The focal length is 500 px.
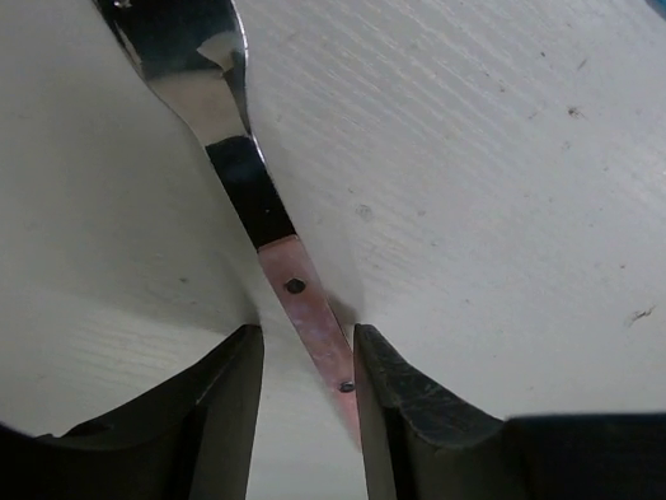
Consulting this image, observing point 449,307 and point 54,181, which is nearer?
point 54,181

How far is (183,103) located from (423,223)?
0.068m

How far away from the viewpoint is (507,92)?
11.8cm

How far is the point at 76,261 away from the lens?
126mm

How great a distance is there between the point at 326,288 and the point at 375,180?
0.118 feet

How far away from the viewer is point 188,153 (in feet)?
0.376

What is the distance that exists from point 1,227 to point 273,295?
0.230 ft

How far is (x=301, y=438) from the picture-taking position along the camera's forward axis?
0.184 m

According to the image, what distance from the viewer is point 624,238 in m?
0.149

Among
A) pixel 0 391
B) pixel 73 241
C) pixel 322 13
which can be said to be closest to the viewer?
pixel 322 13

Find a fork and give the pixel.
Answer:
(247,168)

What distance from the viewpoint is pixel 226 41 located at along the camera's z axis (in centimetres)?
10.2

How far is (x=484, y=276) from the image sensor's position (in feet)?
0.493

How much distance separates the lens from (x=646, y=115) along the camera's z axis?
0.126m

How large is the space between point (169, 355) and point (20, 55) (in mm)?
89

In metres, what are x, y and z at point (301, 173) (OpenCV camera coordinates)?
(-0.008, -0.018, 0.122)

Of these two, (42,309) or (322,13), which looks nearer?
(322,13)

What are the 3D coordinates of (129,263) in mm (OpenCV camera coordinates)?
(-54, 4, 129)
